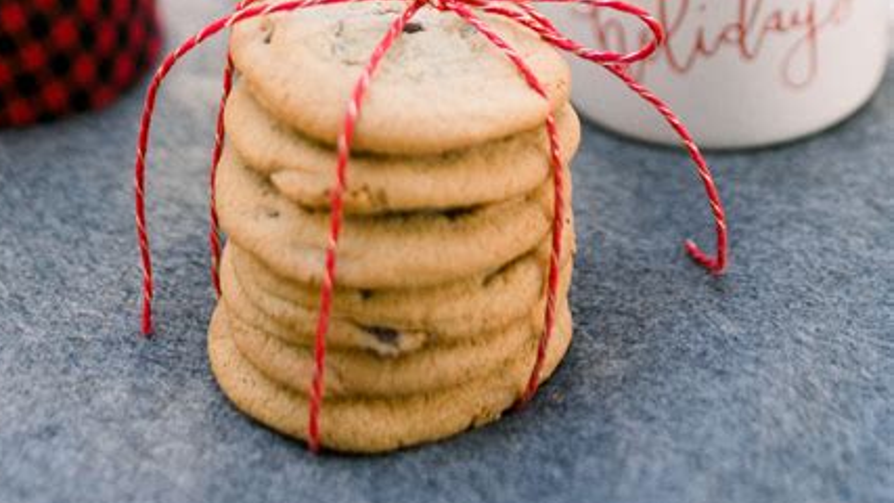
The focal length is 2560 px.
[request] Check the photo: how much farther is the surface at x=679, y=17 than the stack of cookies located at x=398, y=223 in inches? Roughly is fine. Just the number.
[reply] 4
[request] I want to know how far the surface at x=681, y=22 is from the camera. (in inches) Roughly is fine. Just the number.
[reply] 27
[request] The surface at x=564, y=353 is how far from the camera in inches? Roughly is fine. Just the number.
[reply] 24
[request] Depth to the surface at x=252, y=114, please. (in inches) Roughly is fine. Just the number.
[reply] 24
